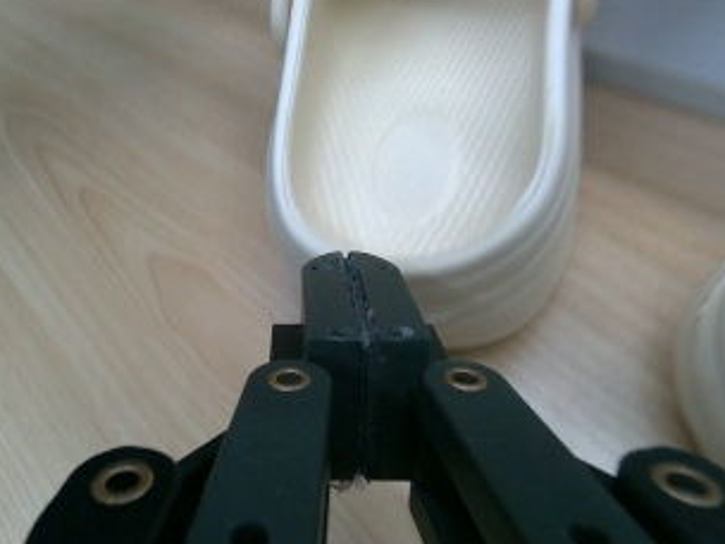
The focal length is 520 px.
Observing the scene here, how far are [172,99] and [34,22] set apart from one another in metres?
0.15

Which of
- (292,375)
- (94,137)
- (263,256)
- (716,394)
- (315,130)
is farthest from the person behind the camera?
(94,137)

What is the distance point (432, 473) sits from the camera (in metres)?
0.07

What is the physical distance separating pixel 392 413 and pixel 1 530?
0.478 feet

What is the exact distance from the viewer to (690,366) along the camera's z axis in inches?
5.27

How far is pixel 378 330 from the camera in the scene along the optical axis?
8.0 centimetres

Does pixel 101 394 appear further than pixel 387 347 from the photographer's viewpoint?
Yes

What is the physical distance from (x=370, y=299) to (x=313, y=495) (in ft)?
0.14

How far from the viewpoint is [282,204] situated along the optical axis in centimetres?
13.3

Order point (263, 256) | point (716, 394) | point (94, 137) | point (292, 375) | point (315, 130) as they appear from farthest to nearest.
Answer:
point (94, 137), point (263, 256), point (315, 130), point (716, 394), point (292, 375)

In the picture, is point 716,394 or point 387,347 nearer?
point 387,347

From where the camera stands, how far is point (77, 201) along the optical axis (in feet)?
0.71

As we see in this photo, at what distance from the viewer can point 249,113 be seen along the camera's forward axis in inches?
8.92

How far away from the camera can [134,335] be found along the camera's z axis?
176 millimetres

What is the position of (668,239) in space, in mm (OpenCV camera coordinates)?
(92, -10, 167)

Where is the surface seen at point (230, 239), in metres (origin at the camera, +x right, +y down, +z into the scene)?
(-0.050, -0.012, 0.192)

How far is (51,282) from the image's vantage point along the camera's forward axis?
7.65 inches

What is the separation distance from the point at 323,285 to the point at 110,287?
5.09 inches

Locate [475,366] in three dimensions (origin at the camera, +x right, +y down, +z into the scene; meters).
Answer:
(0.016, 0.014, 0.078)

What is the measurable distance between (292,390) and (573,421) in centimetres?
10.1

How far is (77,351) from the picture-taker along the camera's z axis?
176 mm
